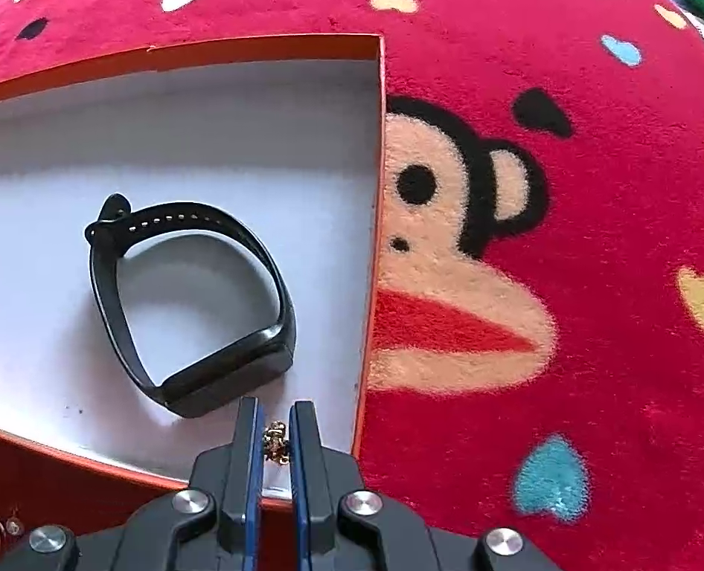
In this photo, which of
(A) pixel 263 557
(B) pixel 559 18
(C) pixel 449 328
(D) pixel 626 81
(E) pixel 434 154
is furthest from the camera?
(B) pixel 559 18

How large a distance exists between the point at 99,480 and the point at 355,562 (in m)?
0.122

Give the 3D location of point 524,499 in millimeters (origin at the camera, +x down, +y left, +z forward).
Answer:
(72, -62, 138)

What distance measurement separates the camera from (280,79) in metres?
0.204

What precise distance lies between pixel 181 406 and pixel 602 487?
5.98 inches

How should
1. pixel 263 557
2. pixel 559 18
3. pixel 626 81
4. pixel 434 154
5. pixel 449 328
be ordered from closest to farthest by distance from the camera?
1. pixel 263 557
2. pixel 449 328
3. pixel 434 154
4. pixel 626 81
5. pixel 559 18

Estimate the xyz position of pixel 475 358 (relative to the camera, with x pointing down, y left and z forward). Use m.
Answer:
(0.026, -0.045, 0.159)

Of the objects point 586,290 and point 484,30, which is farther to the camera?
point 484,30

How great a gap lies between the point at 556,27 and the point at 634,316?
0.190 metres

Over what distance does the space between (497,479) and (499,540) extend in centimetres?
7.8

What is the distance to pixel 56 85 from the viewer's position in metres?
0.206

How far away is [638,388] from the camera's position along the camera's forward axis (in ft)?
0.498

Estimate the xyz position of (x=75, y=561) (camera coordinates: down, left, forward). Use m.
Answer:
(0.048, 0.045, 0.057)

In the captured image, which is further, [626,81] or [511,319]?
[626,81]

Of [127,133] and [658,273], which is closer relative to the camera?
[658,273]

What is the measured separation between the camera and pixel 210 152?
0.196m

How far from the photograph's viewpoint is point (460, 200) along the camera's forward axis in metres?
0.186

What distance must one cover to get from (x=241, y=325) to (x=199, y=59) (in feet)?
0.449

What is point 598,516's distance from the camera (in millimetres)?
134

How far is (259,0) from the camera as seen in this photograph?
255mm

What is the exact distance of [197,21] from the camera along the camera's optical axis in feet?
0.818

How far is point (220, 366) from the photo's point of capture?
132 mm

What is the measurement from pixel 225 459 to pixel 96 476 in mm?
90
